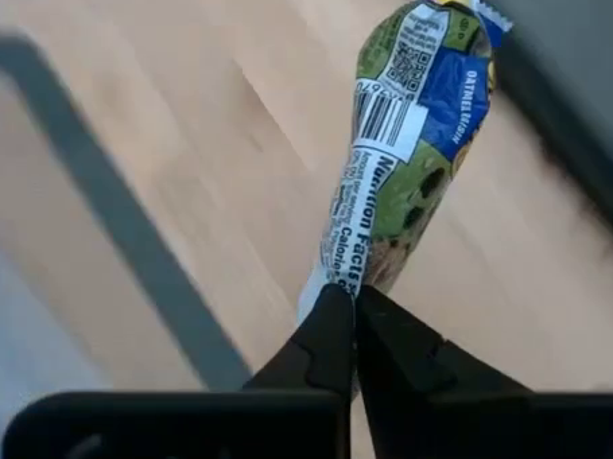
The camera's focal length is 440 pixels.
> Next, the distance between the point at [566, 94] and the point at [522, 222]. (Unit: cm) Roughly is fine.
7
> Next, the distance between the point at [100, 166] and the point at [457, 77]. (Unit: cm) Roughly is fine.
20
> Next, the distance between the point at [326, 384] and the point at [216, 389]. (Unit: cm) Roughly is fine.
17
> The point at [120, 321] is less than 12 cm from camera, true? True or false?
False
> What is the distance between the camera and the point at [100, 166], in cm? Roughly is fine.
24
> Check if the point at [216, 389] is closer to camera than the point at [326, 384]. True or false?
False
> Quick one: depth of the point at [566, 94], in cm? Roughly is fine.
21
